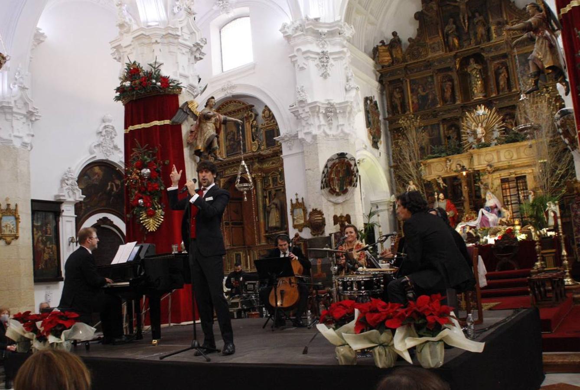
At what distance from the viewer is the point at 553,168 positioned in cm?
1955

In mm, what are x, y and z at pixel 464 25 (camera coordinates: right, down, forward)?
(6907, -6701, 23047)

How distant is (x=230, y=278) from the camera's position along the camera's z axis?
15.7 m

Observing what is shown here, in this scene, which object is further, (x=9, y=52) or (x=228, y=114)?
(x=228, y=114)

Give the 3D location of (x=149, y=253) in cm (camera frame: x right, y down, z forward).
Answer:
(-186, 78, 773)

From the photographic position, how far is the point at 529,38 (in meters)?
10.3

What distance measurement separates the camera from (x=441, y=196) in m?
20.0

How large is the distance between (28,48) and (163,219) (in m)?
7.11

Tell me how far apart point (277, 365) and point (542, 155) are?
54.3ft

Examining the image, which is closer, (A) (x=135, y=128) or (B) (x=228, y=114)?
(A) (x=135, y=128)

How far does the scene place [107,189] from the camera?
18391 mm

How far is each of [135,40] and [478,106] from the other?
15273 millimetres

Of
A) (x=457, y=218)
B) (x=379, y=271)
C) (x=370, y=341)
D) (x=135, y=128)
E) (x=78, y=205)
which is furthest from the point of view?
(x=457, y=218)

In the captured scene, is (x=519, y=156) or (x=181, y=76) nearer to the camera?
(x=181, y=76)

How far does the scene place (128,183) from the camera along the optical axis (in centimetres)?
1002

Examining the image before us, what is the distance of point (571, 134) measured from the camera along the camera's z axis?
13078 mm

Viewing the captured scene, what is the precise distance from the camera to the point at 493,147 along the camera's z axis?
20609mm

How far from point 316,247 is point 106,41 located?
32.0 feet

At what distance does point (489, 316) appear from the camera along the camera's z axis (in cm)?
702

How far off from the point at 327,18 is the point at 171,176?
45.3ft

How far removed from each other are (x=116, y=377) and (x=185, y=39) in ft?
23.8

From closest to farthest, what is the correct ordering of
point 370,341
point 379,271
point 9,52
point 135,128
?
point 370,341 < point 379,271 < point 135,128 < point 9,52

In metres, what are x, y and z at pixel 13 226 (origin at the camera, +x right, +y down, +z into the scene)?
(-6.27, 0.71, 13.20)
